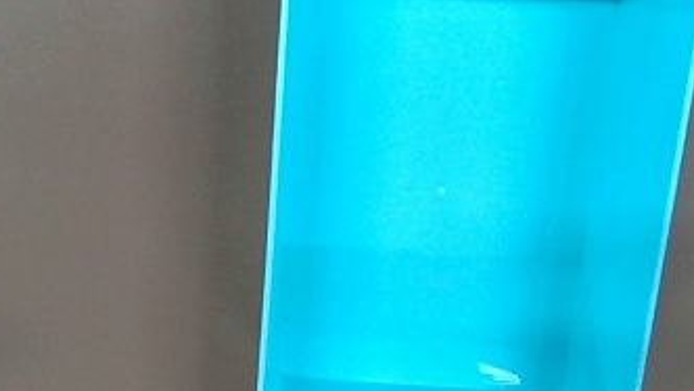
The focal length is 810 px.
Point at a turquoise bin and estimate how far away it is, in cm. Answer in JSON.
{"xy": [481, 105], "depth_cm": 56.1}
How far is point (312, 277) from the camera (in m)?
0.592
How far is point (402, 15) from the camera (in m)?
0.548
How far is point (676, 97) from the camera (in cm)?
48.3
